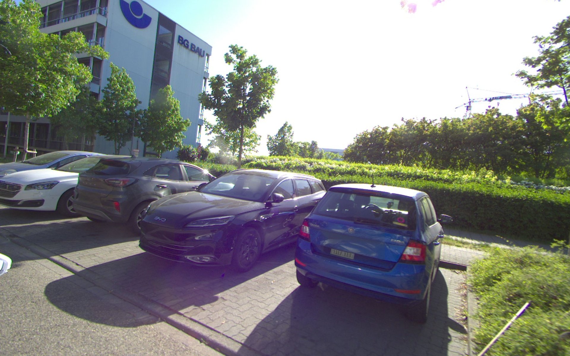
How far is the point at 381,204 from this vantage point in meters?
3.35

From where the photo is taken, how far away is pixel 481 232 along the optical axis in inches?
402

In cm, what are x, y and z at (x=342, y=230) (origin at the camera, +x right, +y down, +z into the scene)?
(64, 48, 332)

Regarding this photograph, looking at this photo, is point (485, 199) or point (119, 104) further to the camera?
point (119, 104)

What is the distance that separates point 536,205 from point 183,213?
1122 centimetres

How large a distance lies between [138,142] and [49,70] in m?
26.9

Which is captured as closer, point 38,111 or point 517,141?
point 38,111

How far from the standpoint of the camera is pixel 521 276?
11.5 feet

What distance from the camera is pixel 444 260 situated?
602cm

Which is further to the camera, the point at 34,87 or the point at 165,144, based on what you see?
the point at 165,144

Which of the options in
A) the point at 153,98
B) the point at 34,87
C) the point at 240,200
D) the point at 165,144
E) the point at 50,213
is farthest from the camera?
the point at 165,144

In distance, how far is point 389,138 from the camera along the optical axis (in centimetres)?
2571

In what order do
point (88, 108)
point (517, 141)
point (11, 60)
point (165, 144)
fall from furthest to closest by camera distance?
point (165, 144)
point (88, 108)
point (517, 141)
point (11, 60)

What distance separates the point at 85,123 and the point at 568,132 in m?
31.7

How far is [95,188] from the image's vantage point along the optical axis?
18.2ft

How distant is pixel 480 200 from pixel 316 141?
33.9m

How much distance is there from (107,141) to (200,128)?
1494cm

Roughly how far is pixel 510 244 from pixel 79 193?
1119 cm

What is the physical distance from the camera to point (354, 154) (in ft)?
96.7

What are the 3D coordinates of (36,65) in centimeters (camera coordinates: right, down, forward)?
(-913, -425, 1073)

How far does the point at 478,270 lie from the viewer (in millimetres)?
5118

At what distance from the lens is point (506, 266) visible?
417cm

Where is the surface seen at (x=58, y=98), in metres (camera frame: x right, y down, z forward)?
(-8.81, -3.24, 11.32)
